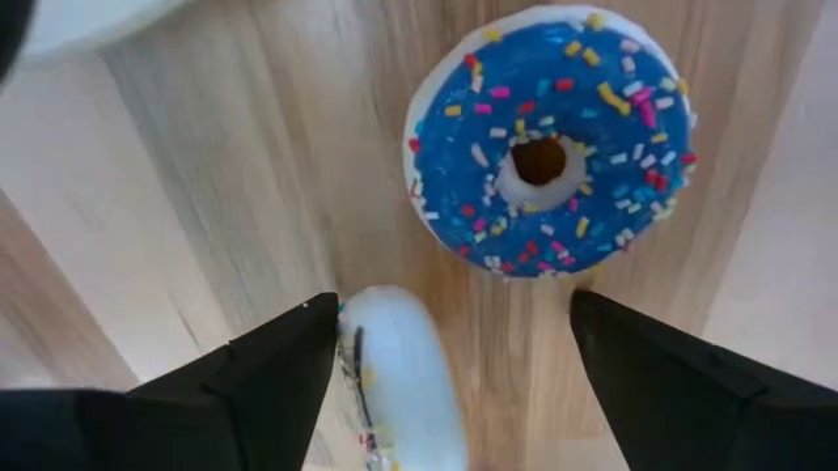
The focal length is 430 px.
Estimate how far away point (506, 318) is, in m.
0.11
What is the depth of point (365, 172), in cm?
9.2
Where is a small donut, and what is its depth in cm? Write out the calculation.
Location: (398, 380)
Edges: (346, 388), (449, 374)
Size in pixels = √((449 - 346)² + (388 - 374)²) = 104 px
Actual size ≈ 2.6 cm
Depth = focal length × actual size / size in pixels = 430 × 2.6 / 104 = 10.8 cm
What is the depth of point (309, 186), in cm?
9.5
